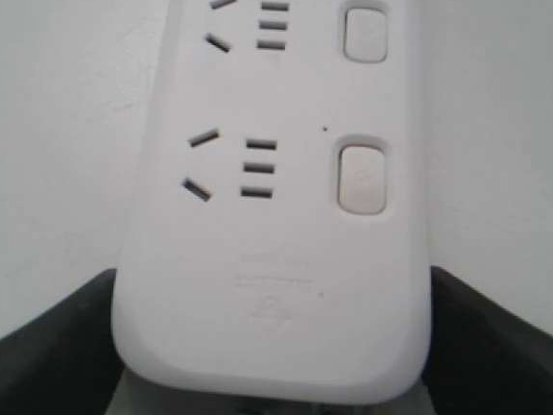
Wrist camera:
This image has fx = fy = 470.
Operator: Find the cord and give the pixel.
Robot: The camera can't see the cord from here.
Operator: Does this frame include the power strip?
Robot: yes
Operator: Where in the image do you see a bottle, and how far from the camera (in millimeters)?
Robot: This photo doesn't show any bottle.
